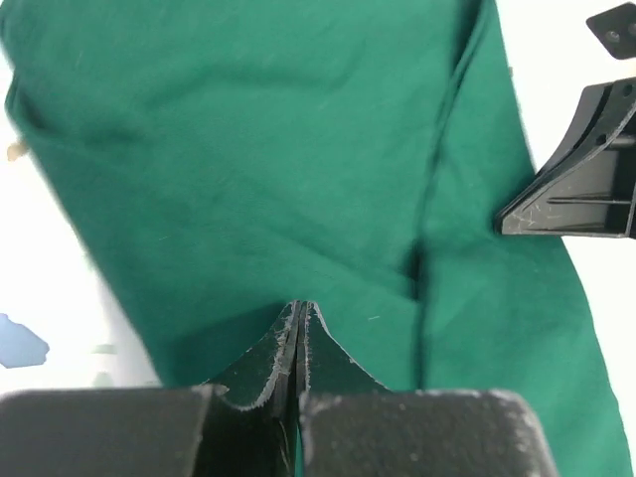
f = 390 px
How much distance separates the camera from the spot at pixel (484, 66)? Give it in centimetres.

27.3 cm

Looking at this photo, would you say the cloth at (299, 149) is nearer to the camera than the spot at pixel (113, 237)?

nope

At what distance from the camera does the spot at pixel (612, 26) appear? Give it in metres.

0.266 m

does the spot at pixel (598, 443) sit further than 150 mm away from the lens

yep

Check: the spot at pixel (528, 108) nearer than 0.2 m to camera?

nope

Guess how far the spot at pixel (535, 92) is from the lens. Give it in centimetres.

32.6 cm

